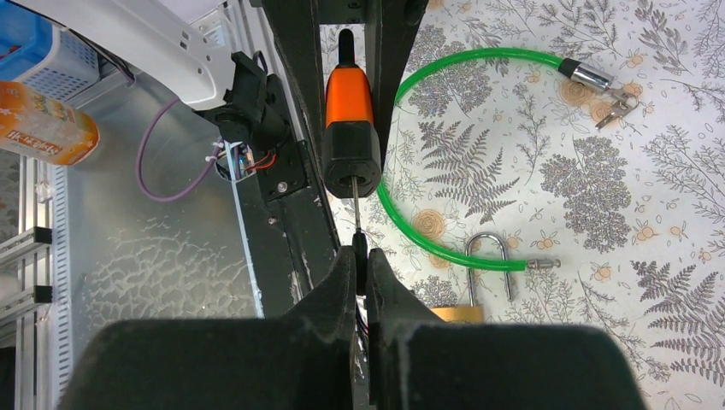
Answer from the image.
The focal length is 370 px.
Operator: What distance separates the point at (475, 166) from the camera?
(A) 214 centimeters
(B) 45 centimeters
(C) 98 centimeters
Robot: (B) 45 centimeters
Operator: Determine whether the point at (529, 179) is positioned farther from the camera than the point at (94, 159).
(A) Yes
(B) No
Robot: (B) No
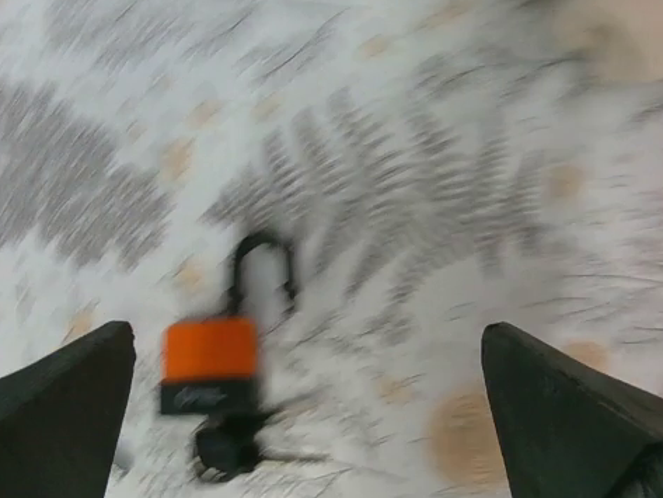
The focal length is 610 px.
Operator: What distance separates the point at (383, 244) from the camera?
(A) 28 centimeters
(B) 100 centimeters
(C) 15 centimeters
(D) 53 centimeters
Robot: (A) 28 centimeters
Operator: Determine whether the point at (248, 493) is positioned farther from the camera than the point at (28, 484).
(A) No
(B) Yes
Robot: (B) Yes
